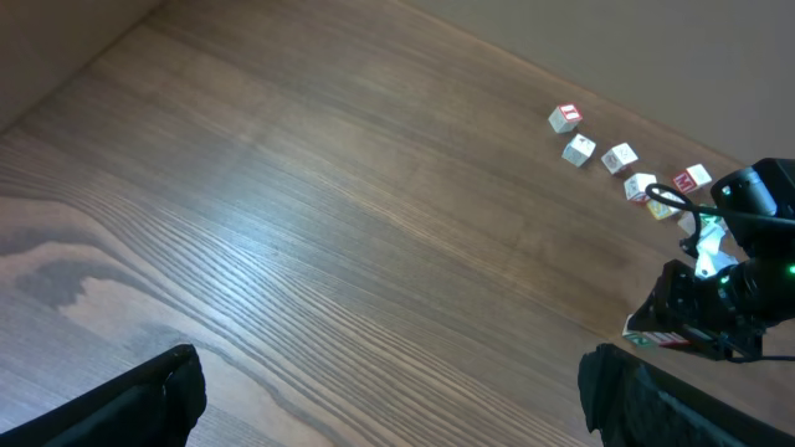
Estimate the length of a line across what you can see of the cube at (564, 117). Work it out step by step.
Real size ≈ 4.3 cm
Opposite edges: (554, 129), (575, 107)
Apparent size = √((575 - 554)² + (129 - 107)²) = 30 px
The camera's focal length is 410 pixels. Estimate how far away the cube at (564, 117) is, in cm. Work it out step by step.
Depth = focal length · real size / apparent size = 410 · 4.3 / 30 = 58.8 cm
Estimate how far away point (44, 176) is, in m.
0.484
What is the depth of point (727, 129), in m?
0.622
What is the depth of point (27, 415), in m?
0.387
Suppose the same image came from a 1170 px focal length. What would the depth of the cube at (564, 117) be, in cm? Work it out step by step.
Depth = focal length · real size / apparent size = 1170 · 4.3 / 30 = 167.7 cm
